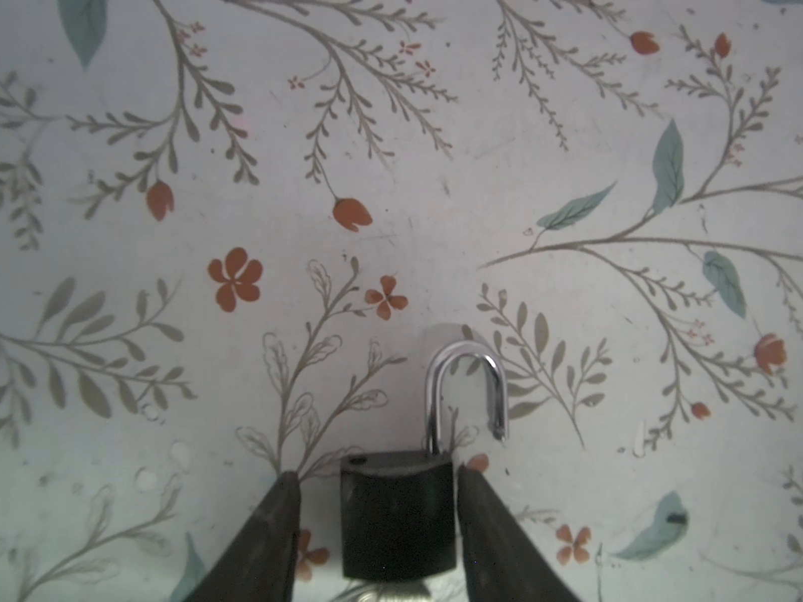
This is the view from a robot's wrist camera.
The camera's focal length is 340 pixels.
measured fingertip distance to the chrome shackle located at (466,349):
1.8 in.
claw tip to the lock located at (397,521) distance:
0.3 in.
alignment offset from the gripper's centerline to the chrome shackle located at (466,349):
1.1 in to the right and 1.1 in up.
